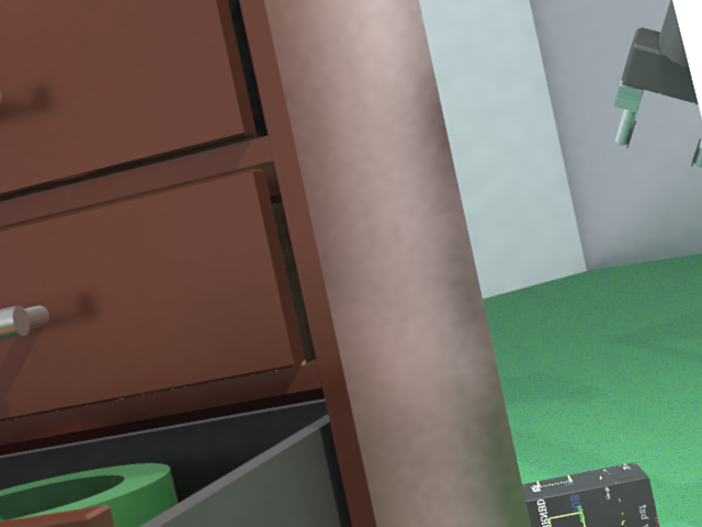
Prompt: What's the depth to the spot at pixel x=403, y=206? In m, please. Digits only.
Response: 0.608

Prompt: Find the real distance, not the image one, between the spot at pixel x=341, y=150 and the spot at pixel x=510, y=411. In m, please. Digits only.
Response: 1.563

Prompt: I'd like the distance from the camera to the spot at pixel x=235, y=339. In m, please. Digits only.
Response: 0.483

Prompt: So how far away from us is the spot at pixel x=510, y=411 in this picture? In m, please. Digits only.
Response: 2.056

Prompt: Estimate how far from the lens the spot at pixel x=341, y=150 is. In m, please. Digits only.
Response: 0.536

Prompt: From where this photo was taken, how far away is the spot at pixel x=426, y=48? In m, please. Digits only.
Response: 0.718

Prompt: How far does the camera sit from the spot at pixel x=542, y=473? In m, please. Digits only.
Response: 1.533

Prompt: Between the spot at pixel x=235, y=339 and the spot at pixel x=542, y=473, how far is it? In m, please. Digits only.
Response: 1.101

